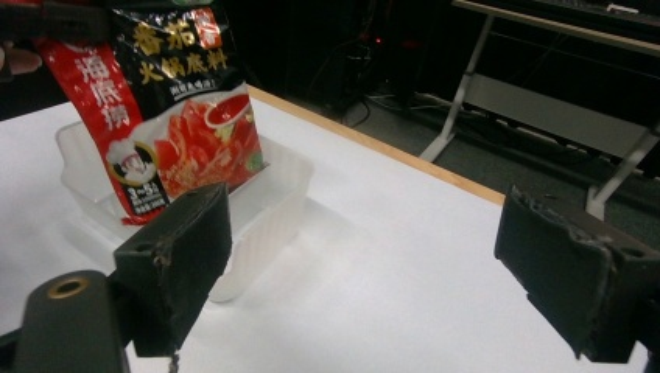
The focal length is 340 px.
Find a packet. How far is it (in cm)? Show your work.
Pixel: (154, 87)
Edge pixels: (90, 131), (240, 72)
Span in the image = √((240 - 90)² + (131 - 72)²) = 161 px
Physical span ≈ 13.1 cm
Depth = focal length × physical span / span in the image = 340 × 13.1 / 161 = 27.7 cm
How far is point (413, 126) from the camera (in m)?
1.94
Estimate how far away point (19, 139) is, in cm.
44.6
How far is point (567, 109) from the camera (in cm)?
146.0
